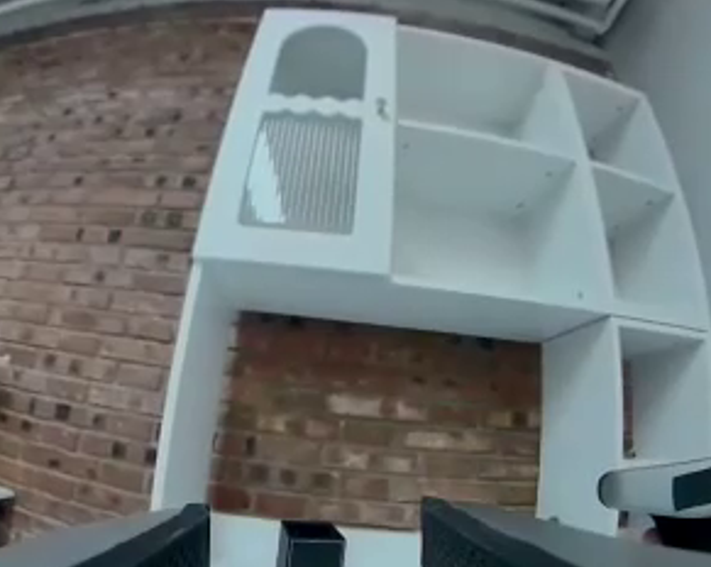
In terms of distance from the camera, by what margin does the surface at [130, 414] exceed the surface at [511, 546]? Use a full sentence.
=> The difference in camera distance, the surface at [130, 414] minus the surface at [511, 546], is 64 centimeters.
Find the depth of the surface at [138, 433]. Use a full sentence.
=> Looking through the camera, the surface at [138, 433] is about 69 centimeters away.
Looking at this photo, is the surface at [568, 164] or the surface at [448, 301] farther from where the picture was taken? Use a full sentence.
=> When the surface at [568, 164] and the surface at [448, 301] are compared by camera distance, the farther is the surface at [568, 164].
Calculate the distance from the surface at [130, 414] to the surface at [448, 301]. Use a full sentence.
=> From the surface at [130, 414] to the surface at [448, 301] it is 71 centimeters.
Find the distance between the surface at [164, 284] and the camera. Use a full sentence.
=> In this image, the depth of the surface at [164, 284] is roughly 82 centimeters.
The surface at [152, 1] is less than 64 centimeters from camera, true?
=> no
